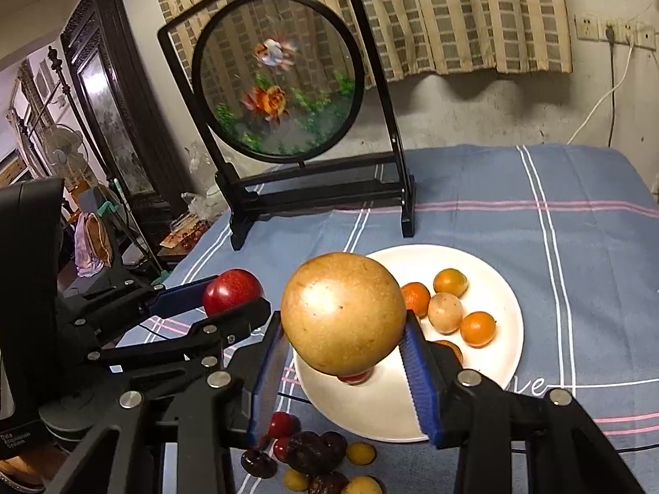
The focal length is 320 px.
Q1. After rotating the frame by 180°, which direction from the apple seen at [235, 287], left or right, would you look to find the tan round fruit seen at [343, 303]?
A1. Left.

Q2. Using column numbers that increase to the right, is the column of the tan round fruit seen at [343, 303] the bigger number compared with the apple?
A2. Yes.

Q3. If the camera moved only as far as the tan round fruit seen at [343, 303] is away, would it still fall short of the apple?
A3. Yes.

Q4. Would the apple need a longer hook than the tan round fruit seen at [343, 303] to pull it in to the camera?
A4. Yes.

